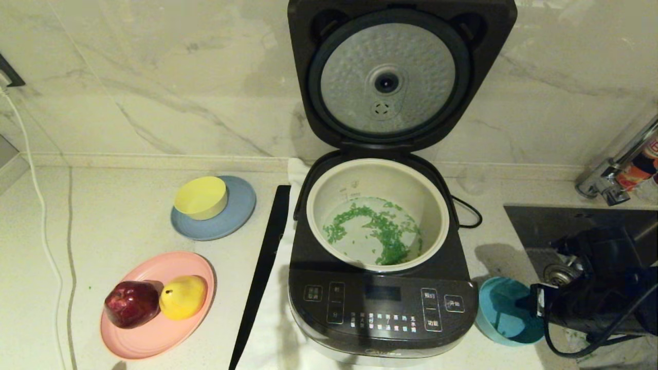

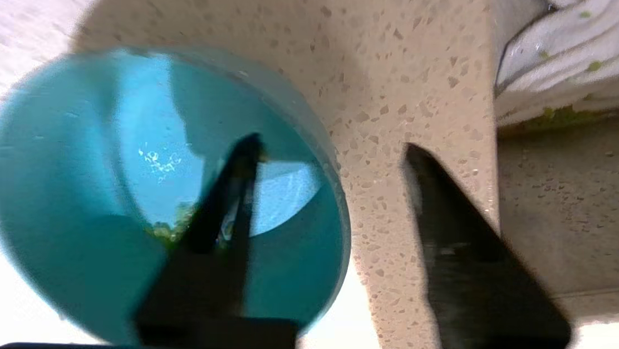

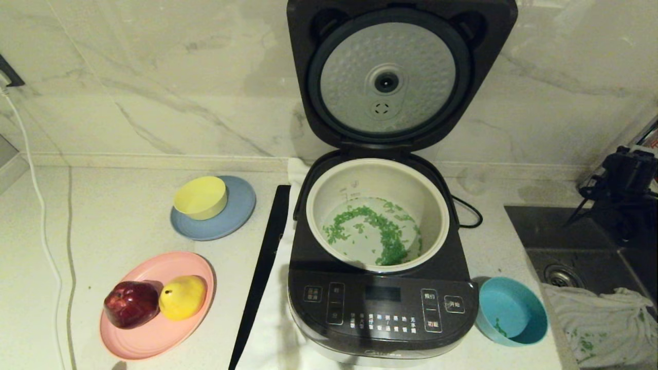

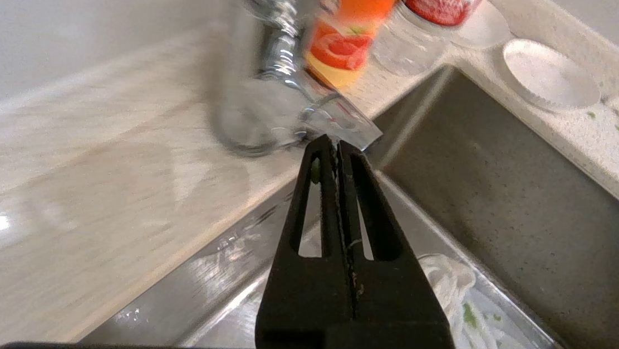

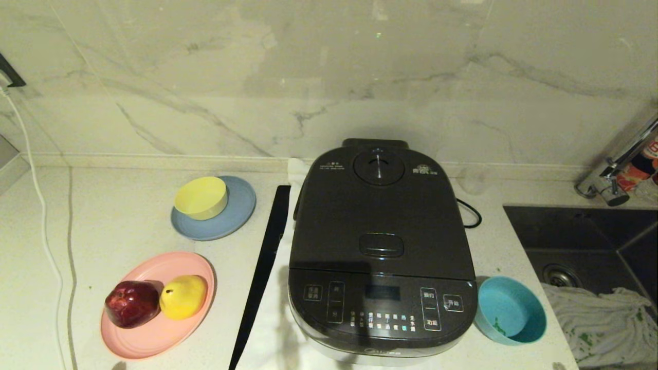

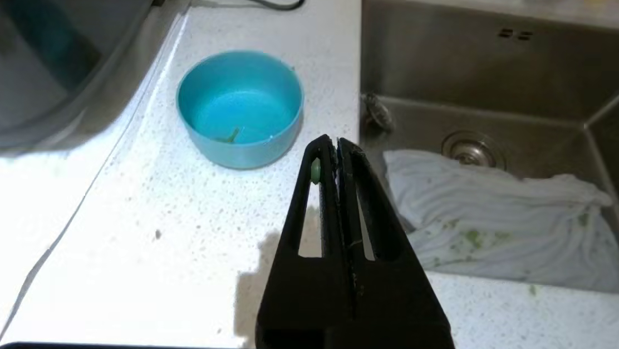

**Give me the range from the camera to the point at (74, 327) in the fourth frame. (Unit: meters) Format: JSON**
{"answer_m": 0.164}

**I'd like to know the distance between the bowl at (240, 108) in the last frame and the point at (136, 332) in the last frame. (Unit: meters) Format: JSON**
{"answer_m": 0.213}

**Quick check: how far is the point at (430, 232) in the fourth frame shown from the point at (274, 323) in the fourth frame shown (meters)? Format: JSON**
{"answer_m": 0.506}

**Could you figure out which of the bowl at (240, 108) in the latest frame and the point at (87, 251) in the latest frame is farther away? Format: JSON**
{"answer": "bowl at (240, 108) in the latest frame"}

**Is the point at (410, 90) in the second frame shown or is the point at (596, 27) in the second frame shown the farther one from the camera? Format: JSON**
{"answer": "point at (596, 27) in the second frame shown"}

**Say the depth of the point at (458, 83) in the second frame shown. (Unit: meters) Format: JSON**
{"answer_m": 0.133}

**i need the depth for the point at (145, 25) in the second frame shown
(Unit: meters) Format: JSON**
{"answer_m": 0.127}

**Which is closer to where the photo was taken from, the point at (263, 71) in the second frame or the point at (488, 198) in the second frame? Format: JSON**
{"answer": "point at (263, 71) in the second frame"}

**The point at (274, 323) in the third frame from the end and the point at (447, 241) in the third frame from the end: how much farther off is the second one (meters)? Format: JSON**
{"answer_m": 0.468}

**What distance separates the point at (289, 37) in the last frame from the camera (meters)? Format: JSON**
{"answer_m": 0.412}

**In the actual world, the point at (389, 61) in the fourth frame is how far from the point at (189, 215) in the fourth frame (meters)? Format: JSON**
{"answer_m": 0.214}

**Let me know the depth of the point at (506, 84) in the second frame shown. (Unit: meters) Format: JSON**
{"answer_m": 0.335}

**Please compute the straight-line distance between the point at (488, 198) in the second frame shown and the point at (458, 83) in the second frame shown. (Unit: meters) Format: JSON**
{"answer_m": 0.053}

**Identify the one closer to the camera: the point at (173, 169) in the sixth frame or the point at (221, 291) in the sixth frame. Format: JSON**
{"answer": "point at (221, 291) in the sixth frame"}

